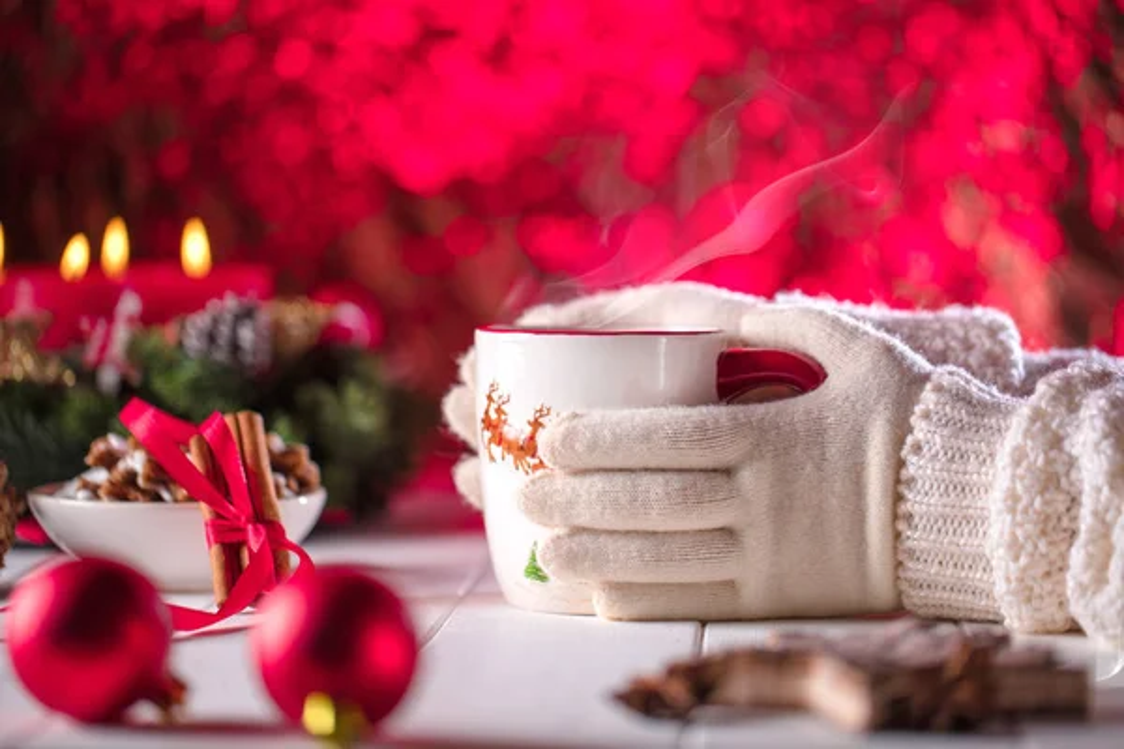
- depth at the white ceramic mug at (592, 384): 83.2 centimeters
- line length the white bowl at (152, 532) to the white ceramic mug at (592, 384): 19.6 centimeters
- camera range to the white bowl: 89.7 centimeters
